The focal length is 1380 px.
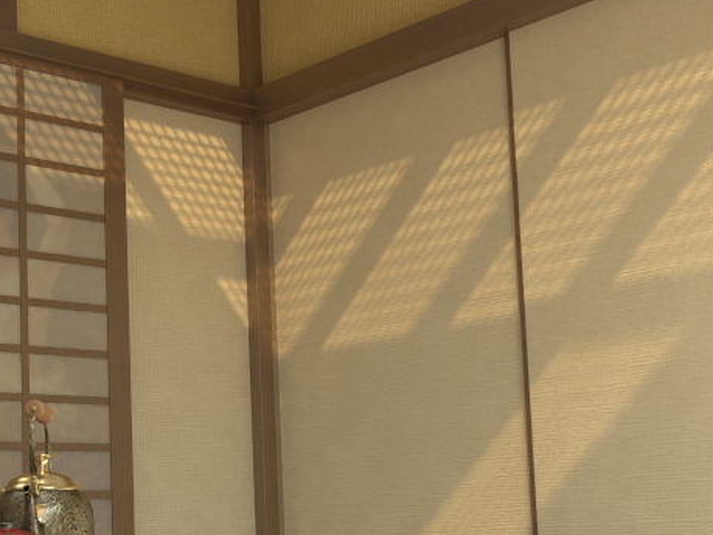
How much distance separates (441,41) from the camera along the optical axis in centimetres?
536

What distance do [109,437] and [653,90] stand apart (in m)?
2.37

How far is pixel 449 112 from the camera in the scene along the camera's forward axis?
17.8ft

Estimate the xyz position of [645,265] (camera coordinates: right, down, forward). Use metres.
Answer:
(0.97, 0.00, 4.68)

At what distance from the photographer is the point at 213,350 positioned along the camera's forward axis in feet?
19.1

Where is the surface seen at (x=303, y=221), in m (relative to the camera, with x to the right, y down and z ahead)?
(-0.23, -0.20, 5.97)

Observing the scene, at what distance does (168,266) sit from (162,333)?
0.29 m

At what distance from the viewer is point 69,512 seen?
217 centimetres

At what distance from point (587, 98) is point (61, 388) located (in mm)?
2198

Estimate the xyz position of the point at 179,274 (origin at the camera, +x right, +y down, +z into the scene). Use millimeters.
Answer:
(-744, 30, 5772)

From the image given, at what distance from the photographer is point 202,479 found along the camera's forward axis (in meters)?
5.67

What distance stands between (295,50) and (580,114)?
1586 mm

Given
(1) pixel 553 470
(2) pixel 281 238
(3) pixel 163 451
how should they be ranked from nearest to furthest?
(1) pixel 553 470, (3) pixel 163 451, (2) pixel 281 238

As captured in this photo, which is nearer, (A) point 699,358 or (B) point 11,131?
(A) point 699,358

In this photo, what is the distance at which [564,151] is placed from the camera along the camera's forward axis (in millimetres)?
4976

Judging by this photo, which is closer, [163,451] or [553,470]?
[553,470]

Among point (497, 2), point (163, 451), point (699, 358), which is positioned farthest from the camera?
point (163, 451)

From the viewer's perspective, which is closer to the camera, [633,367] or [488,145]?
[633,367]

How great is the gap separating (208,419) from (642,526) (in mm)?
1977

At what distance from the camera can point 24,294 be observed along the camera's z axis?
16.7 feet

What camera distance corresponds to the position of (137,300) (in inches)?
220

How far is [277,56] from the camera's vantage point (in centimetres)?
615

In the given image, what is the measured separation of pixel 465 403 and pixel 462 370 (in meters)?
0.13
